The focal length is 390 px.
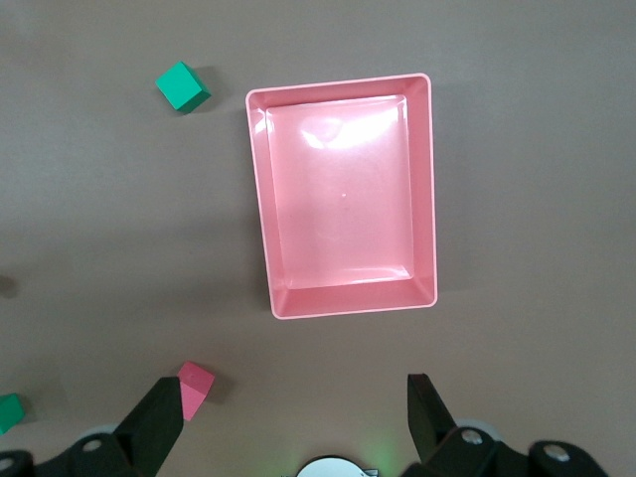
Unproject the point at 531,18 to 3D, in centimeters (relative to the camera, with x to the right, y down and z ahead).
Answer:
(30.8, -32.4, 55.6)

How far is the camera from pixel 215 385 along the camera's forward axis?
700 millimetres

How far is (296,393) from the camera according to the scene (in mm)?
701

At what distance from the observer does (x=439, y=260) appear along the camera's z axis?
640mm

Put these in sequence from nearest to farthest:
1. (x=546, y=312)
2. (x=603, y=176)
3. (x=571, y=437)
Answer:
(x=603, y=176), (x=546, y=312), (x=571, y=437)

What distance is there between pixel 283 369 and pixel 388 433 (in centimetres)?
23.5

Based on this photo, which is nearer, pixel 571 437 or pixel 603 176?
pixel 603 176

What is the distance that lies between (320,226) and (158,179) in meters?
0.27

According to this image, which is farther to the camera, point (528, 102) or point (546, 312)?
point (546, 312)

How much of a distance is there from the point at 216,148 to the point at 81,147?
0.709ft

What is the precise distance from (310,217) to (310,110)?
0.17m

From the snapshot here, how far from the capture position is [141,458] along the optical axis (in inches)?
4.57

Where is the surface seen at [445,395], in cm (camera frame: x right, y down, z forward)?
(22.9, 28.3, 69.7)

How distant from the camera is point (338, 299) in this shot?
60.3cm

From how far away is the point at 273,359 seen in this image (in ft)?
2.25

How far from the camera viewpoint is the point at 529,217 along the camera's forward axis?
622mm

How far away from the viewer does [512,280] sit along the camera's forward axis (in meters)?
0.65

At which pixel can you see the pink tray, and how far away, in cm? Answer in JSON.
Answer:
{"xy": [426, 189], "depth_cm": 53.8}
